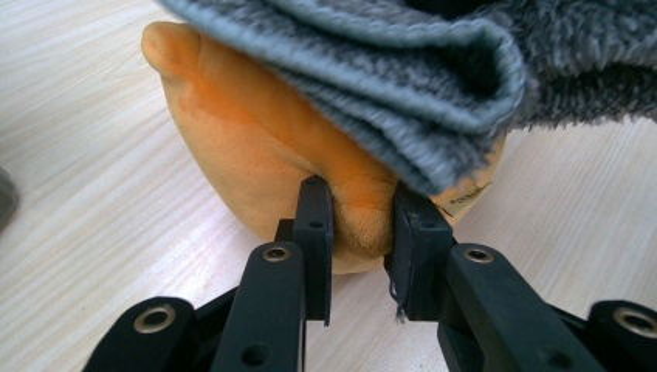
Which of these is closer to the viewer: the spot at (x=654, y=155) or the spot at (x=209, y=318)?
the spot at (x=209, y=318)
Hey, which is nearer the camera, the spot at (x=603, y=273) or the spot at (x=273, y=256)?
the spot at (x=273, y=256)
I want the one farther from the camera, the spot at (x=113, y=132) or the spot at (x=479, y=50).
the spot at (x=113, y=132)
Depth estimate for the spot at (x=213, y=62), please.
0.091 m
How far is the spot at (x=654, y=155) away from the spot at (x=113, y=132)?
0.340 m
How far off is the spot at (x=479, y=50) from the spot at (x=213, y=62)?
0.066 m
